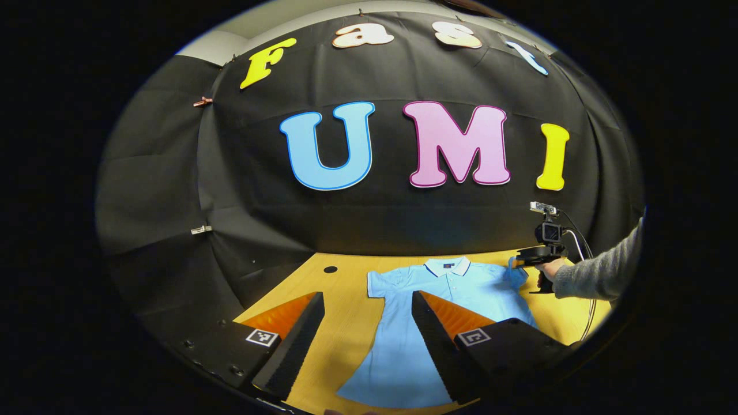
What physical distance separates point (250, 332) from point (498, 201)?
26.64 inches

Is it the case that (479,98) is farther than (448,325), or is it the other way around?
(479,98)

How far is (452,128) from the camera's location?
1.510 feet

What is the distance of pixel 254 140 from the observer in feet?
1.88

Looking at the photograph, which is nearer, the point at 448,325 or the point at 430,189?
the point at 448,325

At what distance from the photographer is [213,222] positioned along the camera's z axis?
56.3 cm

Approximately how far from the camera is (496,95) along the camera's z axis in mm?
380

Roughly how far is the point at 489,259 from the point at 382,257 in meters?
0.41

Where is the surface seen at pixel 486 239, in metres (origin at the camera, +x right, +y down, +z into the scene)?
(0.432, 0.114, 0.566)

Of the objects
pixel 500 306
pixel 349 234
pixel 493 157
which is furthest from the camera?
pixel 349 234

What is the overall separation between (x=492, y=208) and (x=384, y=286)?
1.485ft

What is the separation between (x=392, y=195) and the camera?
1.856 ft

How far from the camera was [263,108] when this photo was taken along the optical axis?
52.4 centimetres

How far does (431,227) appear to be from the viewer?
1.917ft

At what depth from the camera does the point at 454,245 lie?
0.60 metres

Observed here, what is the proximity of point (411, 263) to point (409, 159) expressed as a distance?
1.297 feet

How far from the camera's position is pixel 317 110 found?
1.670 feet

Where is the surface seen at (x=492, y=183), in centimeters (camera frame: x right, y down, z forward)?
(39.6, -10.5, 48.5)

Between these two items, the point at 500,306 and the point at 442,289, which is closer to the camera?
the point at 500,306

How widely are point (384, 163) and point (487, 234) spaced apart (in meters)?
0.46

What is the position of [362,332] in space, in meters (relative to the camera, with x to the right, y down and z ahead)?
(-0.012, 0.296, 0.319)

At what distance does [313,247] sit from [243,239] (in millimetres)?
322

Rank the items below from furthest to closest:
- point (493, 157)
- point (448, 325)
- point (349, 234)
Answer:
point (349, 234) → point (493, 157) → point (448, 325)
